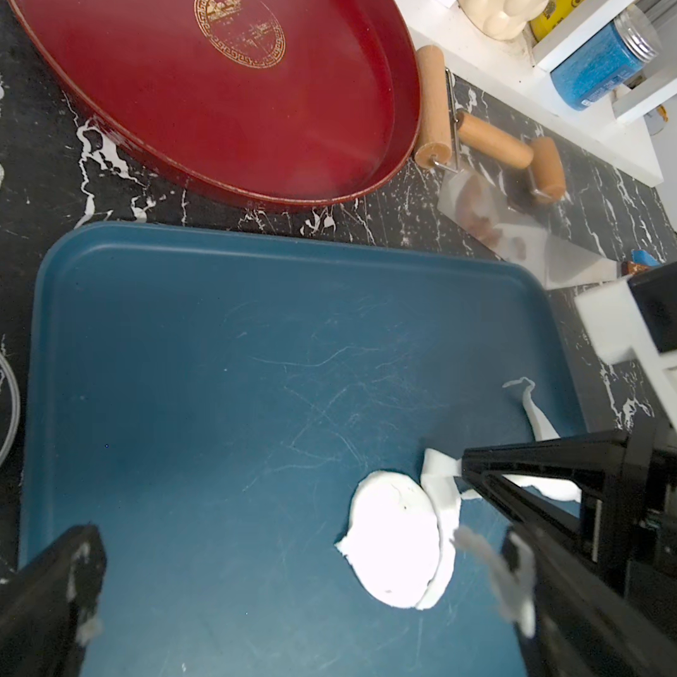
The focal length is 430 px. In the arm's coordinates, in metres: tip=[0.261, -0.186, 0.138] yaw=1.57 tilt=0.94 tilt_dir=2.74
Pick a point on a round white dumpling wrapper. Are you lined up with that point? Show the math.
Round white dumpling wrapper: pixel (388, 547)
Spot straight below the gripper: (182, 516)
Gap right in the picture ≈ 0.111 m
Gap up in the picture ≈ -0.017 m
Picture right, in the arm's axes = (cos(yaw), sin(yaw)) = (cos(1.57), sin(1.57)) = (0.001, 1.000)
Picture up, in the arm's axes = (-sin(yaw), cos(yaw)) = (-1.000, 0.001)
Move = gap right × picture right + gap up × picture up = 0.111 × (0.001, 1.000) + (-0.017) × (-1.000, 0.001) = (0.017, 0.111) m
Goal = tip + move = (0.261, -0.186) + (0.017, 0.111) = (0.278, -0.075) m
Distance to move = √(0.017² + 0.111²) = 0.112 m
Lined up (within 0.02 m)? 0.112 ≥ 0.02, so no
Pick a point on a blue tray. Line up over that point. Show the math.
Blue tray: pixel (249, 370)
Spot straight below the gripper: (182, 516)
Gap right in the picture ≈ 0.029 m
Gap up in the picture ≈ 0.067 m
Picture right, in the arm's axes = (cos(yaw), sin(yaw)) = (cos(1.57), sin(1.57)) = (0.001, 1.000)
Picture up, in the arm's axes = (-sin(yaw), cos(yaw)) = (-1.000, 0.001)
Move = gap right × picture right + gap up × picture up = 0.029 × (0.001, 1.000) + 0.067 × (-1.000, 0.001) = (-0.067, 0.029) m
Goal = tip + move = (0.261, -0.186) + (-0.067, 0.029) = (0.194, -0.157) m
Distance to move = √((-0.067)² + 0.029²) = 0.073 m
Lined up already (within 0.02 m)? 0.073 ≥ 0.02, so no
